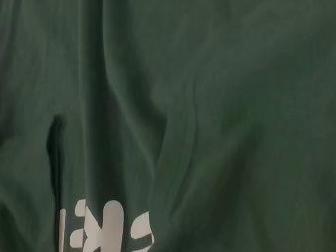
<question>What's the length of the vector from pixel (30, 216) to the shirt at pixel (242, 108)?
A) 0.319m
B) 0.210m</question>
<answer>B)</answer>
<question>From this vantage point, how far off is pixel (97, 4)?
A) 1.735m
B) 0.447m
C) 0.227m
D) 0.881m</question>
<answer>B)</answer>
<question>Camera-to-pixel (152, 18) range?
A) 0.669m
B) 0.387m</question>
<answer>B)</answer>
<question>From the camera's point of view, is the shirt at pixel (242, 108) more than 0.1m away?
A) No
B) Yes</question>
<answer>B)</answer>
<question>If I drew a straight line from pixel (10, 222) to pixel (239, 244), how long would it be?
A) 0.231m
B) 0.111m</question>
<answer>A)</answer>
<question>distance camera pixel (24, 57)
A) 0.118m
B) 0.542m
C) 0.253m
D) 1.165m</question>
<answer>B)</answer>
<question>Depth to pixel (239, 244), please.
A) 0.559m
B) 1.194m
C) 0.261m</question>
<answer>C)</answer>
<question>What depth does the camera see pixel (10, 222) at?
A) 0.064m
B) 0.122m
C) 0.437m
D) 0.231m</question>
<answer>C)</answer>
